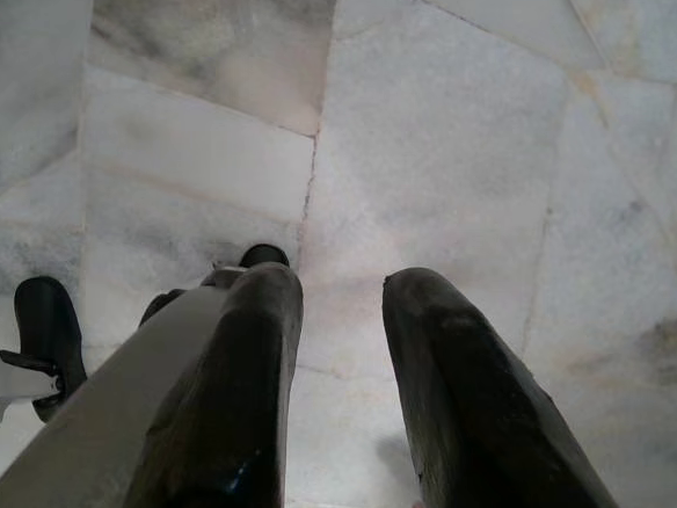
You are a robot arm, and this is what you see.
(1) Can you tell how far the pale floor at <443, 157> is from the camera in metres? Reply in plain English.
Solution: Measured from the camera, the pale floor at <443, 157> is 0.635 meters away.
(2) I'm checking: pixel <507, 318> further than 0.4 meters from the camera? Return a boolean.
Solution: True
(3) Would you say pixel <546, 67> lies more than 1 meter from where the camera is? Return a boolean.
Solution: False
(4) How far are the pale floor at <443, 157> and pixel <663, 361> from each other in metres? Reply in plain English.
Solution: From the pale floor at <443, 157> to pixel <663, 361> it is 0.428 meters.
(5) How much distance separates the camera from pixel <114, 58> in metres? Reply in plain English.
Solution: The distance from the camera to pixel <114, 58> is 0.608 meters.
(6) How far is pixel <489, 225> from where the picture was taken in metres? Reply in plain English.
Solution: The picture puts pixel <489, 225> at a depth of 0.644 meters.
